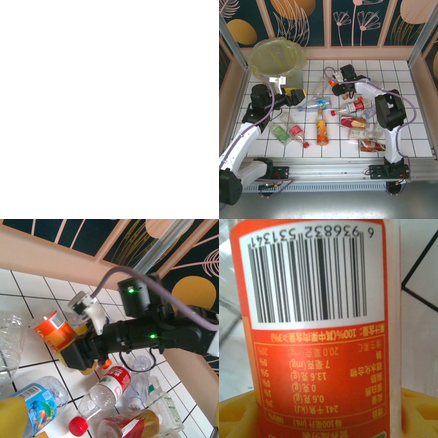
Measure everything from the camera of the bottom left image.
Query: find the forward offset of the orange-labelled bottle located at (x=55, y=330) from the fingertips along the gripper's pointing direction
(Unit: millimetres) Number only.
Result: 248
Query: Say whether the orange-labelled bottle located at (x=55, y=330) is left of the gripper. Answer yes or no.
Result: yes
